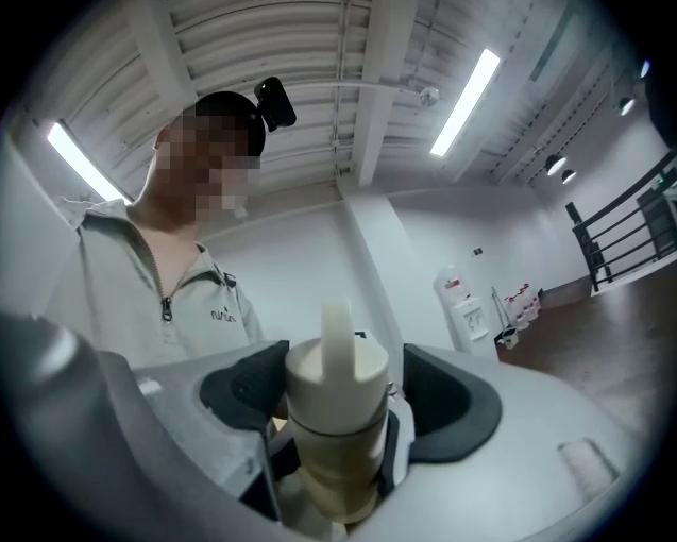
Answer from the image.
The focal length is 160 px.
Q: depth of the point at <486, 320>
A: approximately 1285 millimeters
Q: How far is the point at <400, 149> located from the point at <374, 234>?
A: approximately 1278 millimeters
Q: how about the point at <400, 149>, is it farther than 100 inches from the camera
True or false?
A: false
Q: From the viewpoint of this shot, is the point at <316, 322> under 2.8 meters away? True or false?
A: true
